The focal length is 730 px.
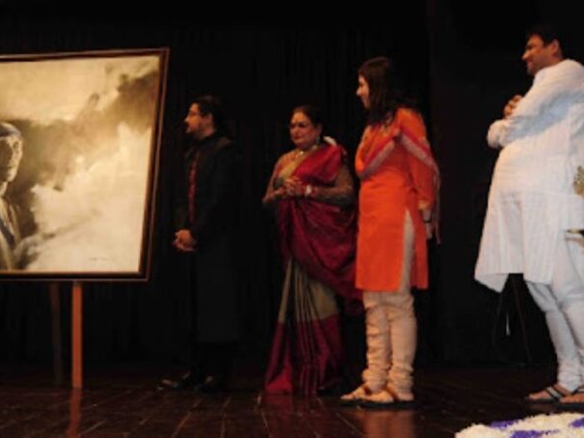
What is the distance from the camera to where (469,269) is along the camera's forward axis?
16.2 ft

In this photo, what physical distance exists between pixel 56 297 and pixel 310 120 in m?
1.66

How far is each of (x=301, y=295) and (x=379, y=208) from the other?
0.75 m

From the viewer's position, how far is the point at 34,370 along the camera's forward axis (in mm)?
4588

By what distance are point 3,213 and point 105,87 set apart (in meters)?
0.80

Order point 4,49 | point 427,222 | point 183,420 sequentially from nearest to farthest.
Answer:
point 183,420 < point 427,222 < point 4,49

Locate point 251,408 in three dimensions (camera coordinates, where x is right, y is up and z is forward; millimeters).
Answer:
(-149, -699, 2678)

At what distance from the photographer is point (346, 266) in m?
3.26

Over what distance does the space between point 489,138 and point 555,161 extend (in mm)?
322

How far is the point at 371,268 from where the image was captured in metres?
2.70

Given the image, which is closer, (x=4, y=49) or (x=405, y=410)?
(x=405, y=410)

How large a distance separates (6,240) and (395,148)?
1918 millimetres

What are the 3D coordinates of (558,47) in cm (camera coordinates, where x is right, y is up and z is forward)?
(102, 66, 283)

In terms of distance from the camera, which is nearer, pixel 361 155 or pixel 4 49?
pixel 361 155

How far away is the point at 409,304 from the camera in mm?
2710

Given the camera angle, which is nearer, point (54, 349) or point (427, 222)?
point (427, 222)

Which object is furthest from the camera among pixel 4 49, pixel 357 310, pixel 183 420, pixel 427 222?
pixel 4 49

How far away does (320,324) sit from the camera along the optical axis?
3.29 m

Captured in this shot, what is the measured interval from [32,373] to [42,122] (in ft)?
5.43

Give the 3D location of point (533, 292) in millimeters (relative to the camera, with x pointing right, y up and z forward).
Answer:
(923, -281, 2818)

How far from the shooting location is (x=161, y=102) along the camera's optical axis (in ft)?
11.7

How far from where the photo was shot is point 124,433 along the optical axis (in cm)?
206

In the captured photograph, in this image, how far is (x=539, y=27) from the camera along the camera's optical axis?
2885 mm
